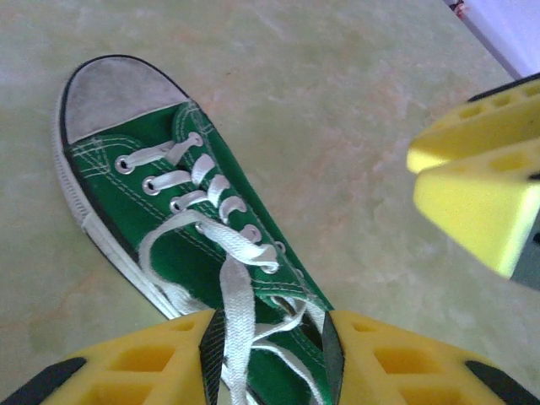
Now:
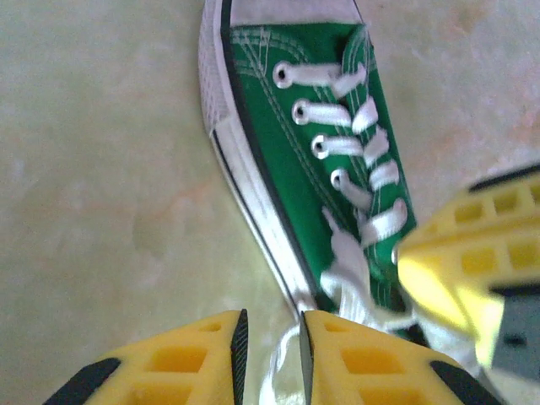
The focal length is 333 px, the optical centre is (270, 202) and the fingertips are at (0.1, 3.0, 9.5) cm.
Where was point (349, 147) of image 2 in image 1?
[196, 196]
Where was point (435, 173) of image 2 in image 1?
[320, 189]
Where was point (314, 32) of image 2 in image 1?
[139, 124]
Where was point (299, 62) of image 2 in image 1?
[134, 150]
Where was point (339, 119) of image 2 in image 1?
[180, 179]
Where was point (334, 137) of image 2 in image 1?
[183, 194]
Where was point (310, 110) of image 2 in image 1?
[156, 182]
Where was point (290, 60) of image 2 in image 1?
[125, 151]
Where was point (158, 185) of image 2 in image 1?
[46, 290]
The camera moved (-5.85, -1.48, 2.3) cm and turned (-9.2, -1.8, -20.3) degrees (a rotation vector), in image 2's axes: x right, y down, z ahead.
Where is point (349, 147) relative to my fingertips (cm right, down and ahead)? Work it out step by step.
Same point in image 1: (196, 196)
Lens distortion: small
With the camera's turn undone = (196, 196) rotated by (9.2, 1.8, 20.3) degrees = (221, 119)
Disparity in x = 221 - 349 = -128 px
Pixels from centre = 221 - 270 = -49 px
Depth = (focal length × move right - pixels from centre × move ahead) / disparity = (333 × (-5.85) - (-49) × 2.3) / (-128) = (-1948.05 - (-112.7)) / (-128) = -1835.35 / (-128) = 14.3 cm
Right of the camera = (x - centre x) × depth / focal length = (349 - 270) × 14.3 / 333 = 3.4 cm
Down from the camera = (y - centre y) × depth / focal length = (147 - 202) × 14.3 / 333 = -2.4 cm
From the fingertips = (right, down, depth) - fingertips = (3.4, -2.4, 14.3) - (0.1, 3.0, 9.5) = (3.3, -5.4, 4.8) cm
Between the fingers? no
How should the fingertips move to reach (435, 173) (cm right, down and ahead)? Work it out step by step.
Same point in image 1: (320, 189)
Lens distortion: small
With the camera's turn undone = (320, 189) rotated by (9.2, 1.8, 20.3) degrees = (342, 156)
Disparity in x = 342 - 435 = -93 px
Pixels from centre = 342 - 270 = 72 px
Depth = (focal length × move right - pixels from centre × move ahead) / disparity = (333 × (-5.85) - 72 × 2.3) / (-93) = (-1948.05 - 165.6) / (-93) = -2113.65 / (-93) = 22.7 cm
Right of the camera ≈ 11.4 cm
Down from the camera ≈ -2.0 cm
From the fingertips = (right, down, depth) - fingertips = (11.4, -2.0, 22.7) - (0.1, 3.0, 9.5) = (11.3, -5.0, 13.2) cm
Between the fingers? no
